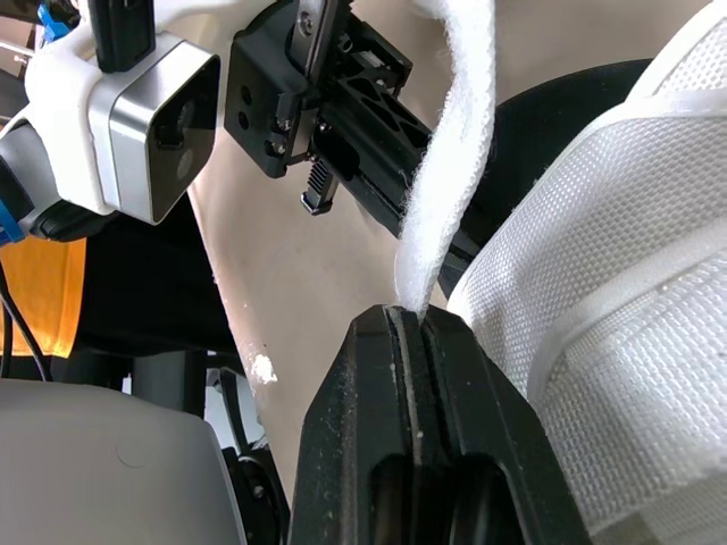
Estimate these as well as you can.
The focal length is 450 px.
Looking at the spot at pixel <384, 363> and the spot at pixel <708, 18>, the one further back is the spot at pixel <708, 18>.
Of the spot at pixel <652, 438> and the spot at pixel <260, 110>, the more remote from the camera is the spot at pixel <260, 110>.
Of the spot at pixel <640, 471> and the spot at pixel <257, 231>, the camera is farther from the spot at pixel <257, 231>.
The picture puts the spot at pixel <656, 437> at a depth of 6.8 centimetres.
